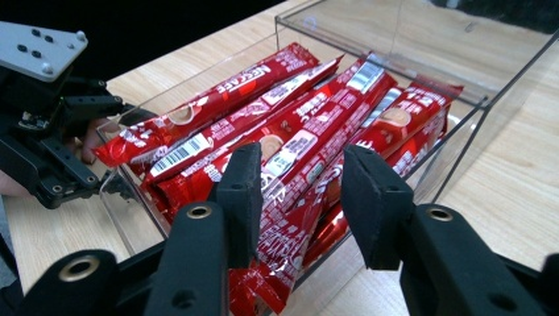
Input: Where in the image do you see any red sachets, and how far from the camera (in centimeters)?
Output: (290, 132), 14 cm
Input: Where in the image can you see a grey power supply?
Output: I don't see the grey power supply anywhere in the frame.
